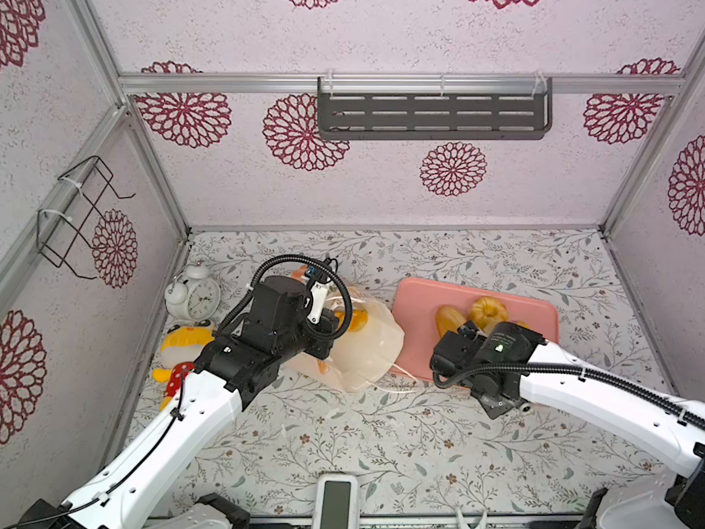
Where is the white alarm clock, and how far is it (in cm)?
(196, 297), 99.9 cm
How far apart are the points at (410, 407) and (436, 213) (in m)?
0.57
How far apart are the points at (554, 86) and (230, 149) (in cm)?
74.6
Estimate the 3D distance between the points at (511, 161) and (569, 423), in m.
0.63
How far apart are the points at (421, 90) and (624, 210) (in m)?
0.66
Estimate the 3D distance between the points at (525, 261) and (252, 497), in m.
0.83
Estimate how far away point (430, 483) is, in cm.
82.7
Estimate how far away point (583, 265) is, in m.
1.17
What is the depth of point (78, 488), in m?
0.42
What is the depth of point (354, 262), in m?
1.17
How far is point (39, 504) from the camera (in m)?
0.41
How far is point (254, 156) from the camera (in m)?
1.10
